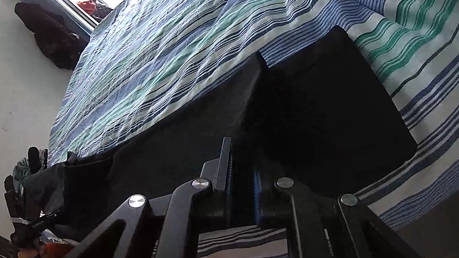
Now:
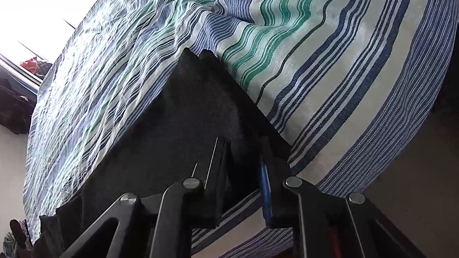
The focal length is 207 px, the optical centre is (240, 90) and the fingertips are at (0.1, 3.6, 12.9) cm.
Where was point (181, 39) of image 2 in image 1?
[297, 10]
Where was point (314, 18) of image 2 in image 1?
[445, 34]
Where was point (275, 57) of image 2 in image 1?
[414, 59]
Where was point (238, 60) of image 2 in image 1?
[375, 50]
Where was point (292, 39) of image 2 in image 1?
[431, 47]
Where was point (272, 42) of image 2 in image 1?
[413, 44]
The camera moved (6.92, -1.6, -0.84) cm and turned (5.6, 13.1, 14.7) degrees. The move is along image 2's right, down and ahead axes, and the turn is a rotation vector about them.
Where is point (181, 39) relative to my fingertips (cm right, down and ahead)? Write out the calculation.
In image 1: (297, 10)
Lens distortion: too large to triangulate
Depth ≈ 25.7 cm
Right of the camera ≈ -7.8 cm
Down from the camera ≈ -6.7 cm
From the fingertips = (right, down, depth) − fingertips = (-7.8, -6.7, 25.7) − (0.1, 3.6, 12.9) = (-7.9, -10.3, 12.8) cm
Would the fingertips close on that exact spot? no
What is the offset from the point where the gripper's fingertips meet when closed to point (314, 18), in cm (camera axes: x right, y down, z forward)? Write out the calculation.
In image 1: (445, 34)
Lens distortion: too large to triangulate
Depth ≈ 14.9 cm
Right of the camera ≈ 5.8 cm
Down from the camera ≈ -5.7 cm
From the fingertips = (right, down, depth) − fingertips = (5.8, -5.7, 14.9) − (0.1, 3.6, 12.9) = (5.7, -9.3, 2.0) cm
Would the fingertips close on that exact spot? no
